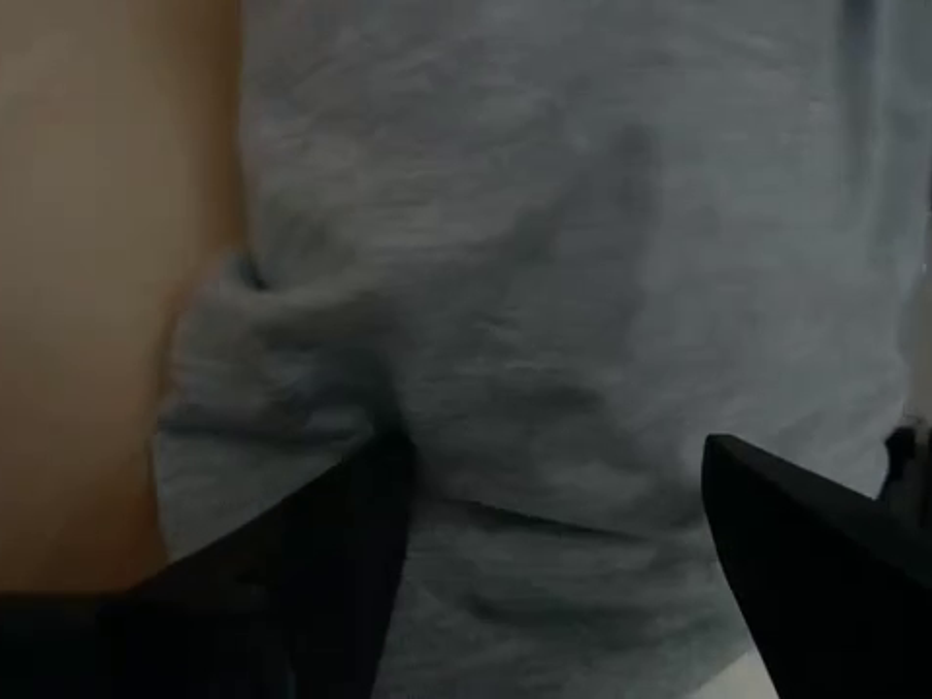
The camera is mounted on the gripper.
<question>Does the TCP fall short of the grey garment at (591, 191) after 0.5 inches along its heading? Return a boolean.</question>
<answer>True</answer>
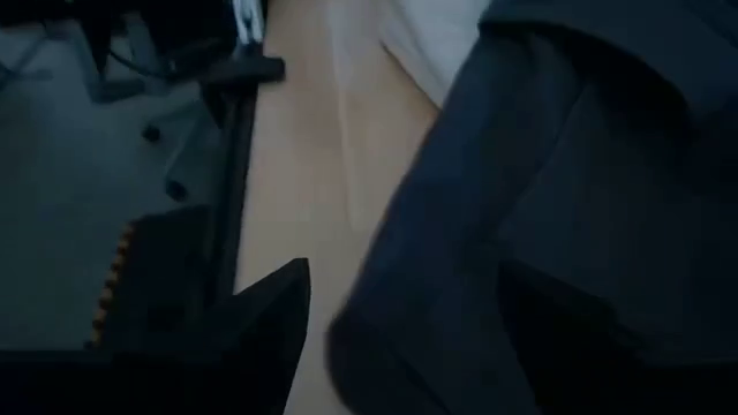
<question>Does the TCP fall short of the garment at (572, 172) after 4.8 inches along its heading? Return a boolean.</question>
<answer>False</answer>
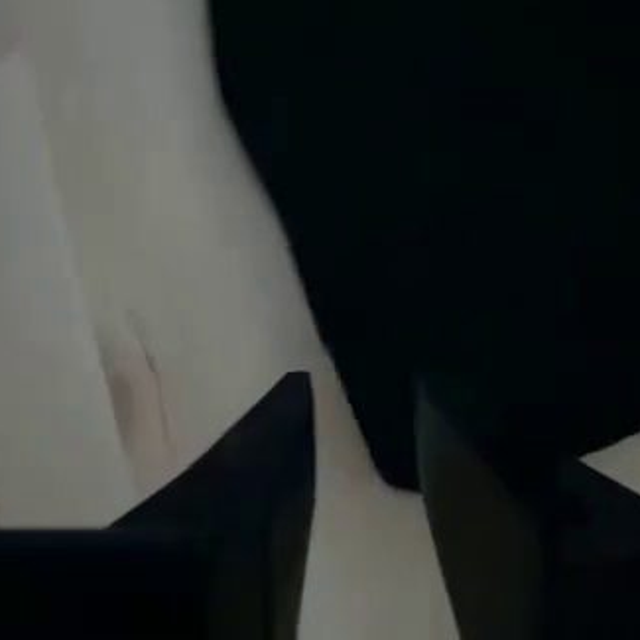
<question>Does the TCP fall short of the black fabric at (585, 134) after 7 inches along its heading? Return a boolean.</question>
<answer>False</answer>
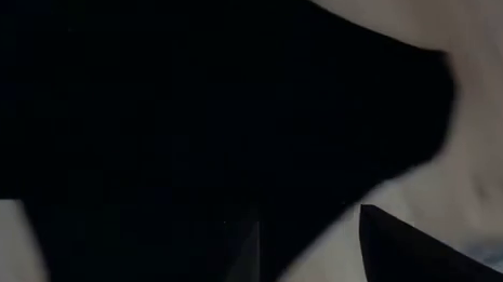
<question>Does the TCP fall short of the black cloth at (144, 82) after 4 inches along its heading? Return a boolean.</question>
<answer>True</answer>
